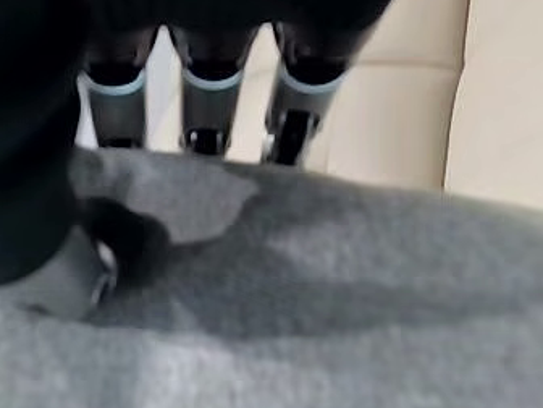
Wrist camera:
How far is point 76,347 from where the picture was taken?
8.2cm
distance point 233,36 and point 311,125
3.5cm
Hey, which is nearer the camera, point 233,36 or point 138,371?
Point 138,371
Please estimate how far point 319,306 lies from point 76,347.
4.4cm
